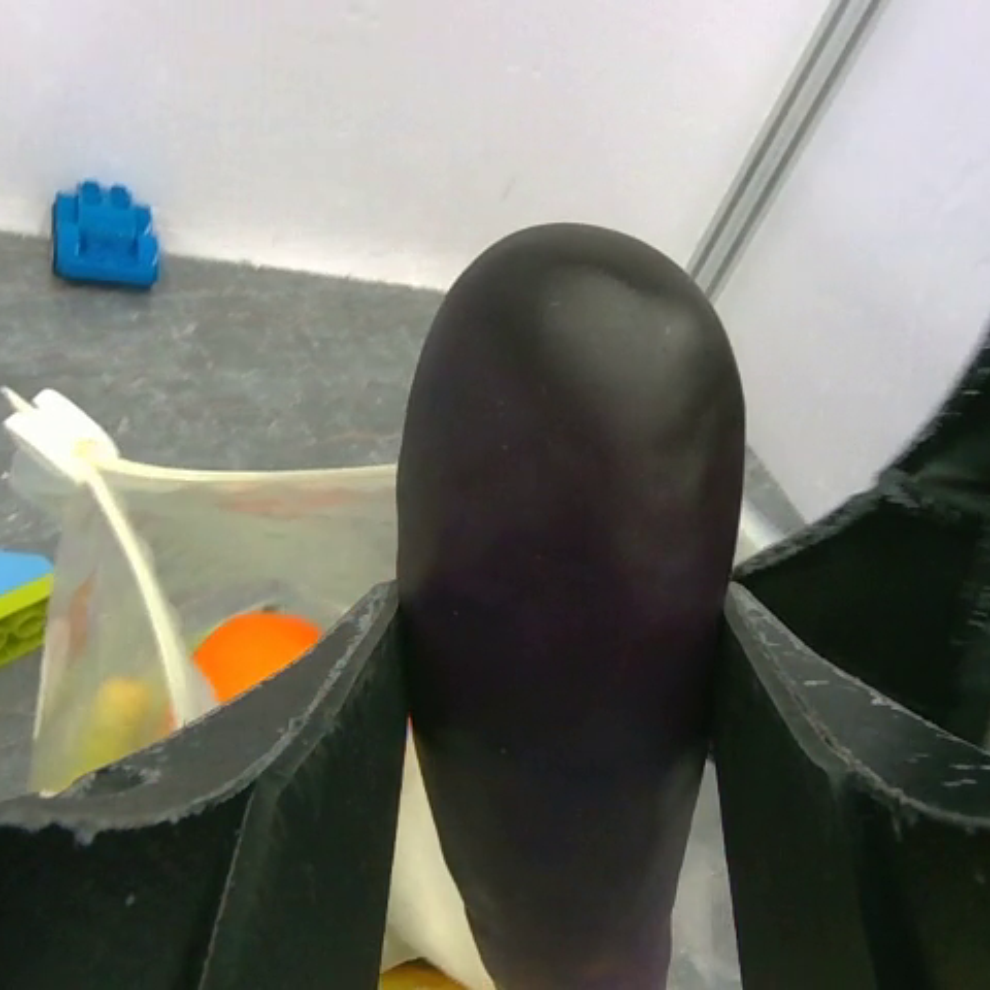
**Question:** The distance from the gripper fingertips to the eggplant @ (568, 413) is what in centimeters? Roughly is fine. Don't use digits.
**Answer:** five centimetres

